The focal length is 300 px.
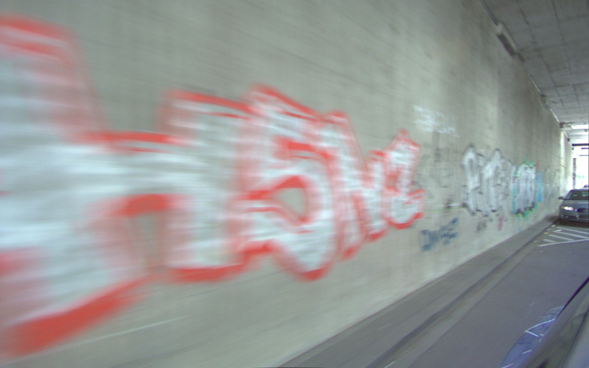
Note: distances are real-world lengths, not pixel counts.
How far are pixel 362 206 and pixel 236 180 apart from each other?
5.06 feet

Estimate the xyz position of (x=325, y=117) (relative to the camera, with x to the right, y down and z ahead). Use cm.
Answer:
(31, -53, 271)

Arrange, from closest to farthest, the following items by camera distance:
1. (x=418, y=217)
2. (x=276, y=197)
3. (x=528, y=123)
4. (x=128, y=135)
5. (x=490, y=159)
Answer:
(x=128, y=135) → (x=276, y=197) → (x=418, y=217) → (x=490, y=159) → (x=528, y=123)

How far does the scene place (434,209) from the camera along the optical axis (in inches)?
175

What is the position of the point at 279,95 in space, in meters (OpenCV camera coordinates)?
(-0.09, -0.62, 2.30)

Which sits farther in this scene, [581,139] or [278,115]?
[581,139]

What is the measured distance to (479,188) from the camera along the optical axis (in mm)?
6051

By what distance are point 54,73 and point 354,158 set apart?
2373mm

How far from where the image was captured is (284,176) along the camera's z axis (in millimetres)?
2350

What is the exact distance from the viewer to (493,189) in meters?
6.76

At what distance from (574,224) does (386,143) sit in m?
12.8

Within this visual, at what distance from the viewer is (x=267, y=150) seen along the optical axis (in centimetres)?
224

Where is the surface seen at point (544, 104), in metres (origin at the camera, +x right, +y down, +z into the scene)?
(10.15, -2.94, 12.18)

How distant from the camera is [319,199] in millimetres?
2654

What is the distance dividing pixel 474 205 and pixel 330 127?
445cm

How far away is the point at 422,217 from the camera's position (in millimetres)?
4153

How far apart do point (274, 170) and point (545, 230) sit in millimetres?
11164

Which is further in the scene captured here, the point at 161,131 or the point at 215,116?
the point at 215,116

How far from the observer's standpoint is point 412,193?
392cm

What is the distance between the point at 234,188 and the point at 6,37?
1.27 metres

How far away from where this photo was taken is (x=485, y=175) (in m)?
6.29

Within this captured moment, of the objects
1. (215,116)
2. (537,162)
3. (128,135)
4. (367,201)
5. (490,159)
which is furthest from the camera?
(537,162)

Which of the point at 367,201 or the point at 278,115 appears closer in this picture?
the point at 278,115
